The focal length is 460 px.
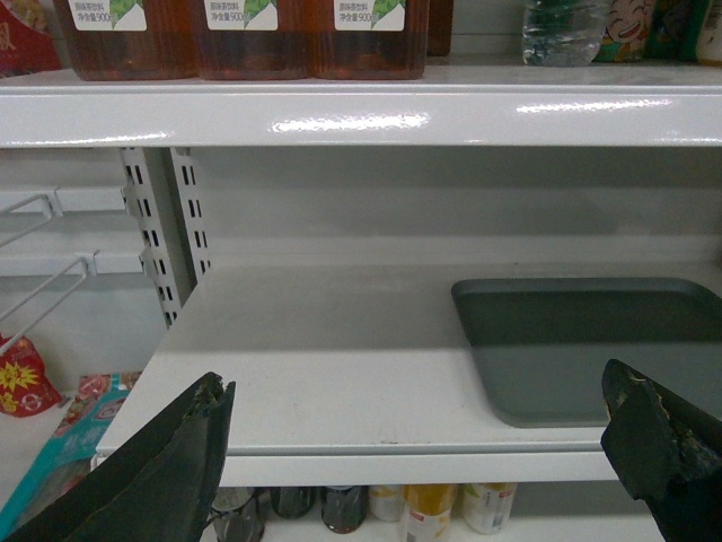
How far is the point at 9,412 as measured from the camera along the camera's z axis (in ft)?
2.391

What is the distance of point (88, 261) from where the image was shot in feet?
2.123

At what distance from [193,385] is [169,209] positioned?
0.633 metres

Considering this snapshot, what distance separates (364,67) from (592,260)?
0.549 metres

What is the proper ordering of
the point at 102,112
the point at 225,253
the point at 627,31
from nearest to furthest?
the point at 102,112 → the point at 627,31 → the point at 225,253

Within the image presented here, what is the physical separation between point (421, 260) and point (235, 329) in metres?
0.286

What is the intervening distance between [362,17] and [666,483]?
0.837 feet

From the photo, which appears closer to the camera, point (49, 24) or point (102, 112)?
point (102, 112)

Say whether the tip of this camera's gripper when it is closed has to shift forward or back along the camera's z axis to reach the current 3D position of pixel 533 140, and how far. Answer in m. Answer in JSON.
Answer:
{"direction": "forward", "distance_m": 0.153}

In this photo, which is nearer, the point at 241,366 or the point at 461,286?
the point at 241,366

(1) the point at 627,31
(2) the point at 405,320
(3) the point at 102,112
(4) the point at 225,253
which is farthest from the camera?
(4) the point at 225,253

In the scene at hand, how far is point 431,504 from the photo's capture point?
545mm

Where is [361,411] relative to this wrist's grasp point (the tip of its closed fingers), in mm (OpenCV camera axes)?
(-18, 103, 334)

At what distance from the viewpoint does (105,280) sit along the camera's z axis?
679 mm

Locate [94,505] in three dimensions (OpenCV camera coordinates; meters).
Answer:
(-0.039, 0.032, 0.064)

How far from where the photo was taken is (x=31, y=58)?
1.540 ft

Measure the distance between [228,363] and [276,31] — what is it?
356 millimetres

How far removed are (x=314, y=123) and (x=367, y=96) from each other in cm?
3.3

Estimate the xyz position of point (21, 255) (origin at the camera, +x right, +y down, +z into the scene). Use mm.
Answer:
(-490, -33, 635)

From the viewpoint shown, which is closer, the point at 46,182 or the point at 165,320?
the point at 46,182

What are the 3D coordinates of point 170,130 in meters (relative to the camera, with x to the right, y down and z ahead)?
(-0.113, -0.085, 0.257)

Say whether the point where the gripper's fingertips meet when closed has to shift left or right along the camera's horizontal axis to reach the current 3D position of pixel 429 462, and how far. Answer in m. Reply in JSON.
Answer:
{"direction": "right", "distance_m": 0.042}

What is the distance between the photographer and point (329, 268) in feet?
2.218

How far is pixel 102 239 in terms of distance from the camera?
640mm

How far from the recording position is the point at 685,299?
601 millimetres

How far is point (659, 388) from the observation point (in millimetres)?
86

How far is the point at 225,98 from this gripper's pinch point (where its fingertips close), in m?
0.215
